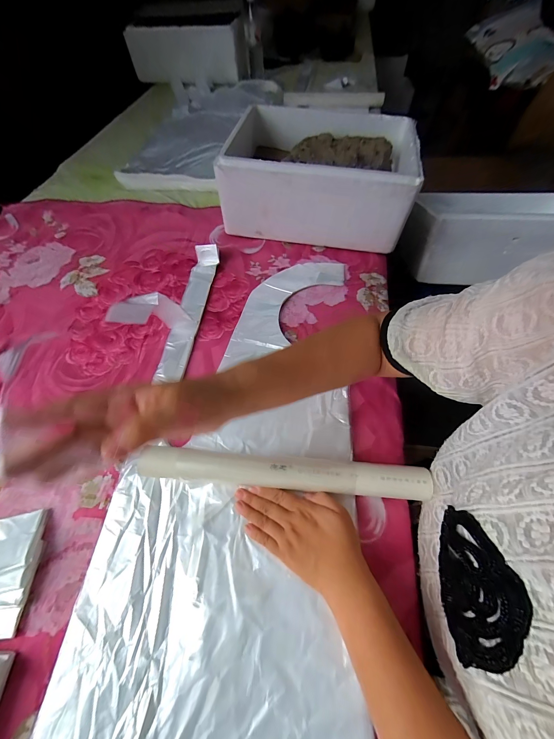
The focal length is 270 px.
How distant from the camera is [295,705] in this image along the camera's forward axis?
0.259 m

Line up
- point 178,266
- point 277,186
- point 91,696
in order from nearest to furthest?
point 91,696 → point 277,186 → point 178,266

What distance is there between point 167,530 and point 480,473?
0.345m

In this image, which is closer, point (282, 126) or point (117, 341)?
point (117, 341)

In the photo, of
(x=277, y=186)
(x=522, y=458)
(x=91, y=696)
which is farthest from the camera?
(x=277, y=186)

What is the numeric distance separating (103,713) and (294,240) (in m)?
0.728

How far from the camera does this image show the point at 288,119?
0.603m

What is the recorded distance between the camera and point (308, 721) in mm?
254

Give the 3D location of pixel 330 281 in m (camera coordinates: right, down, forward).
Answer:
(0.108, -0.177, 0.547)

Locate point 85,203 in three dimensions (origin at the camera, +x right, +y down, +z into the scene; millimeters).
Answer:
(-473, -410, 674)

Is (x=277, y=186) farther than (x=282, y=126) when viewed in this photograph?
No

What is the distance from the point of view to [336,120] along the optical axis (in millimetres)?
610

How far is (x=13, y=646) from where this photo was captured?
286 millimetres

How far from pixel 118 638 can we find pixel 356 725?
24.5 centimetres

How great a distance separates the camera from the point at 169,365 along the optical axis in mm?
452

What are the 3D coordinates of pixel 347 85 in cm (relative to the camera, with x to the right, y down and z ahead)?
(27.8, -112.2, 107.9)

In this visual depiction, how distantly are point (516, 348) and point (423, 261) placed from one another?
1.846 ft

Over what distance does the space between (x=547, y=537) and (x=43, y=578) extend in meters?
0.486

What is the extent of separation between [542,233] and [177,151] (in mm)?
886

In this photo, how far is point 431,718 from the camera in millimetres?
200

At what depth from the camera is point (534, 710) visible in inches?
6.08

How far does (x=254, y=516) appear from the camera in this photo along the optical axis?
1.096 feet

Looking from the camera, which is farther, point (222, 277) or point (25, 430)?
point (222, 277)
